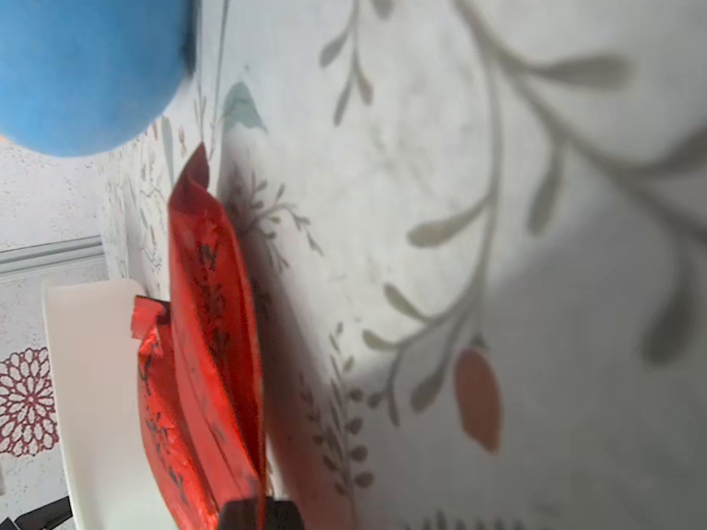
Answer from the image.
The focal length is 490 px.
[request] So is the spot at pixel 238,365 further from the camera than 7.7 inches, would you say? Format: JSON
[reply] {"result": false}
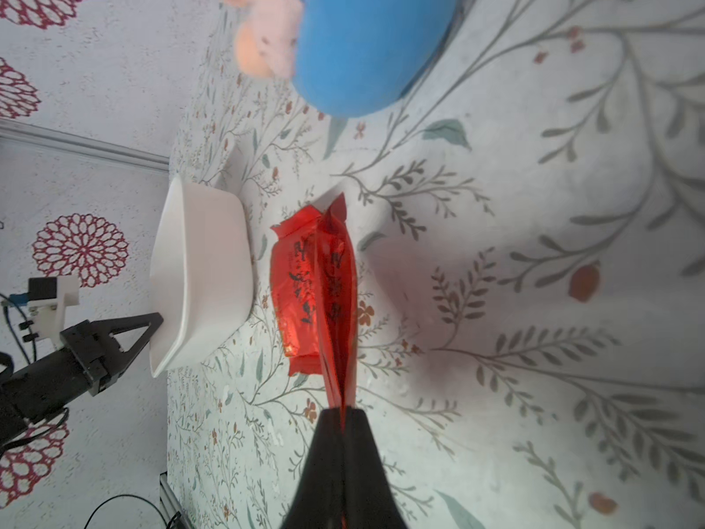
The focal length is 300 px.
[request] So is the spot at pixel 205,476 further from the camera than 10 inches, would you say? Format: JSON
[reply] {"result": true}
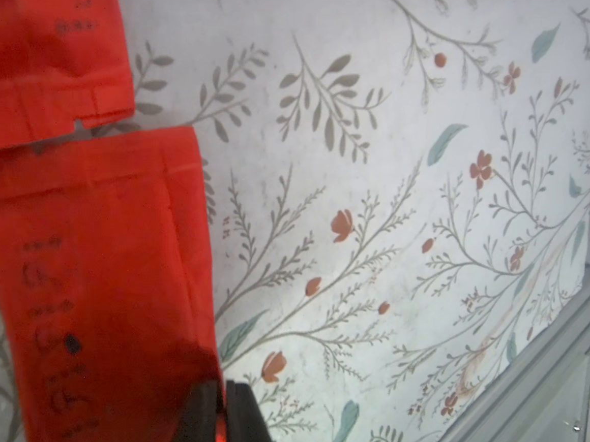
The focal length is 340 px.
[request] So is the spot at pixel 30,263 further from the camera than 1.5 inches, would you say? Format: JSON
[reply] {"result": true}
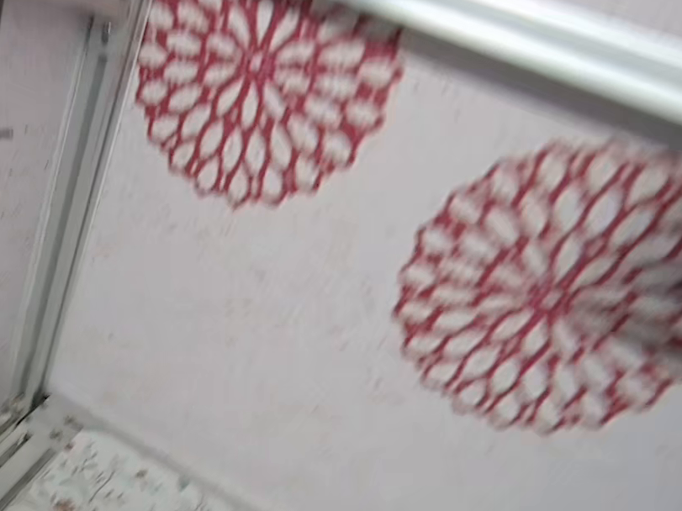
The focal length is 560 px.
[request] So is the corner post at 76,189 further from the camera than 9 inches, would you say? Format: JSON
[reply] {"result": true}
